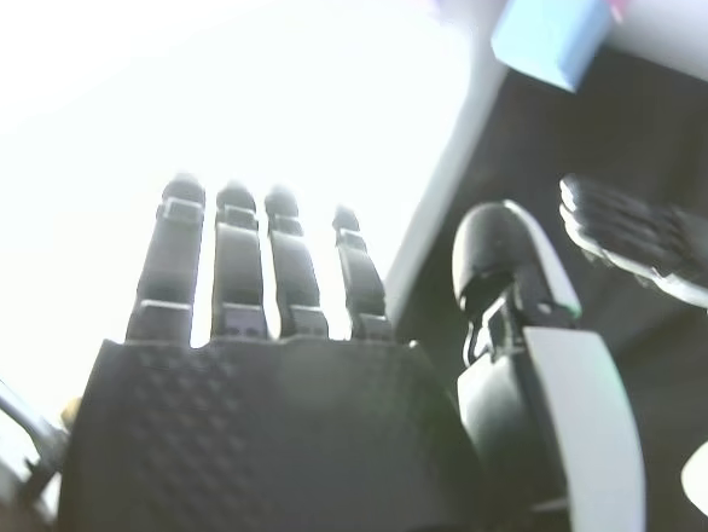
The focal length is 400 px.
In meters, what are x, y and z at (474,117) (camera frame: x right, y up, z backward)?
(0.258, 0.316, -0.874)

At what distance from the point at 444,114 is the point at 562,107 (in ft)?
1.058

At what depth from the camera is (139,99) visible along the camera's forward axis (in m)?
0.475

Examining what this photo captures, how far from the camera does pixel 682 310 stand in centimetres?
78.4

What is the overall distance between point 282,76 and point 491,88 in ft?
1.657

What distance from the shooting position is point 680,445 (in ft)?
2.553

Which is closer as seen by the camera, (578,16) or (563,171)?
(578,16)

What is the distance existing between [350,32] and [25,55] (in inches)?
14.87

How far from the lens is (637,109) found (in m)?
0.828

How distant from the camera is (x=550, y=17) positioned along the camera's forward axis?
0.340 metres

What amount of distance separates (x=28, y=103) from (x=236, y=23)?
0.235 meters

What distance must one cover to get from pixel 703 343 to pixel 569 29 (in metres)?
0.779

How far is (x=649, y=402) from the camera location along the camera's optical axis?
2.675ft

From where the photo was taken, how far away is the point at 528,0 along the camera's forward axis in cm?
35.8

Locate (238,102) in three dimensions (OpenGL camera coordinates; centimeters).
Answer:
(-14.7, 20.9, -53.9)

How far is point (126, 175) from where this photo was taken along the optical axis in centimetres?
50.6

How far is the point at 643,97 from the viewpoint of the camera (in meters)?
0.823

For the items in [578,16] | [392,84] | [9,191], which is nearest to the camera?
[578,16]

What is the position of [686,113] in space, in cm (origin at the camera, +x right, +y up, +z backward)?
(66.7, 30.9, -77.8)

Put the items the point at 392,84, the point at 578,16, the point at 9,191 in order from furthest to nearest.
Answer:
the point at 392,84 > the point at 9,191 > the point at 578,16

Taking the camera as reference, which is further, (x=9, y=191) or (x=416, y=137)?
(x=416, y=137)

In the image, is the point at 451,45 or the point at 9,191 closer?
the point at 9,191

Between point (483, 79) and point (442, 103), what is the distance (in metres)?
0.123
